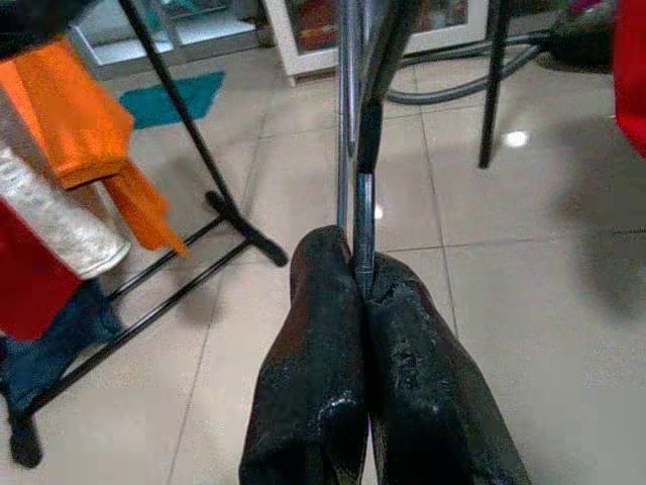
What's the camera's distance to the spot at pixel (65,392)? Reply in plain English. Its depth is about 36.3 in.
How far does the camera sit from the black rack leg located at (207,155)? Reply in plain English. I'd estimate 36.6 in.
is the spot at pixel (530,157) closer than 100 in to the camera
Answer yes or no. Yes.
